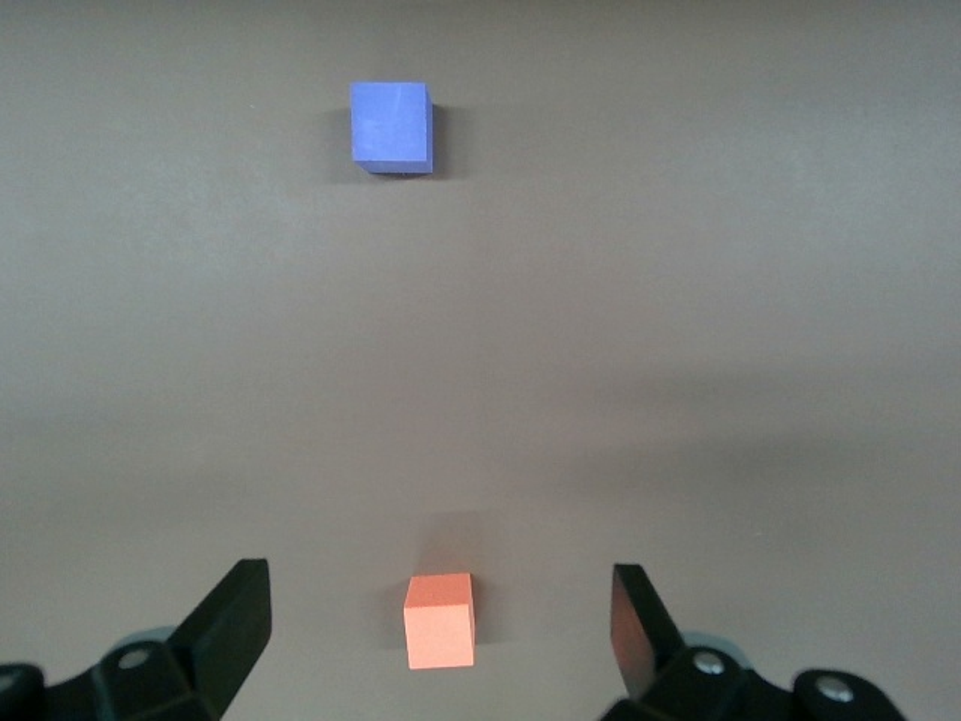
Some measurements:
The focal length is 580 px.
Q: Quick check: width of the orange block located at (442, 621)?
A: around 0.065 m
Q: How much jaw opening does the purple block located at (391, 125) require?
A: around 0.064 m
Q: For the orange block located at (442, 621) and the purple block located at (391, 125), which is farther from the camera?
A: the orange block
